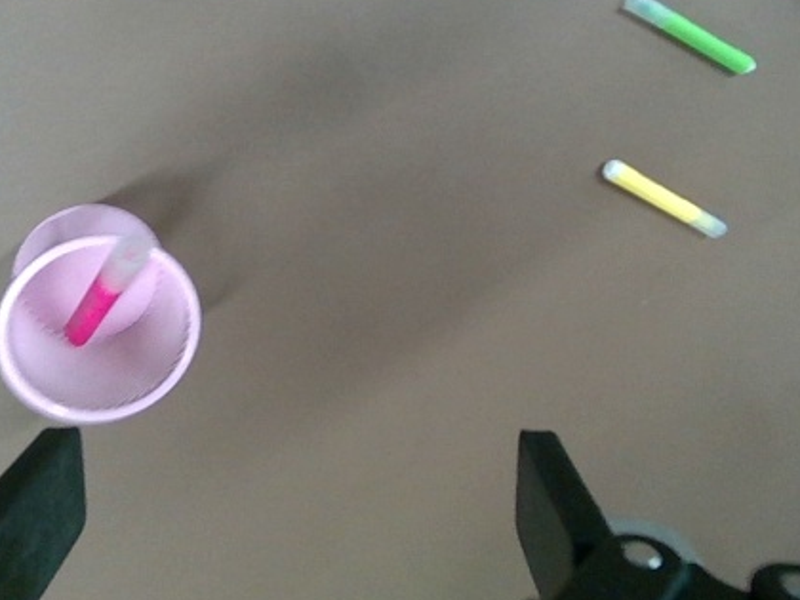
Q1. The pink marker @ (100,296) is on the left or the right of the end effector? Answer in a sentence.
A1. For the pink marker @ (100,296), it's left.

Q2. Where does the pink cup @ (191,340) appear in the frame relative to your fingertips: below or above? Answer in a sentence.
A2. In the frame, the pink cup @ (191,340) is above the fingertips.

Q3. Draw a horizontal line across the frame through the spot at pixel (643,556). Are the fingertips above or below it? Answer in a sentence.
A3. In the frame, the fingertips are above the spot at pixel (643,556).

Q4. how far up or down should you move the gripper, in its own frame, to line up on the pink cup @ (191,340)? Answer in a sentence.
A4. Move 0.026 m down.

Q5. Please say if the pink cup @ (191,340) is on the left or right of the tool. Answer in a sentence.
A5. The answer is left.

